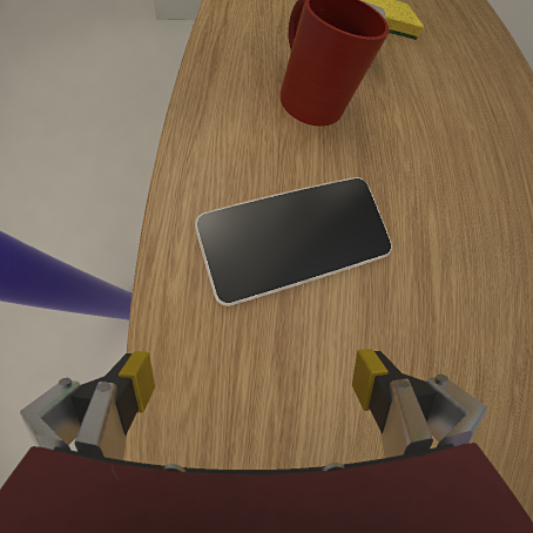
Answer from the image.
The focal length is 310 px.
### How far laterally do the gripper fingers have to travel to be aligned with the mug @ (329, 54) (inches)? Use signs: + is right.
+2.2

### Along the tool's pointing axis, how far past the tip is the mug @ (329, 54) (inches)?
4.7

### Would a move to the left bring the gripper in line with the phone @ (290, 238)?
No.

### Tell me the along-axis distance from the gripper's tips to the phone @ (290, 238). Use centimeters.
13.9

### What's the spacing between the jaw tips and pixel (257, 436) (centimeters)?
13.8

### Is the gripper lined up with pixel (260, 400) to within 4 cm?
No.

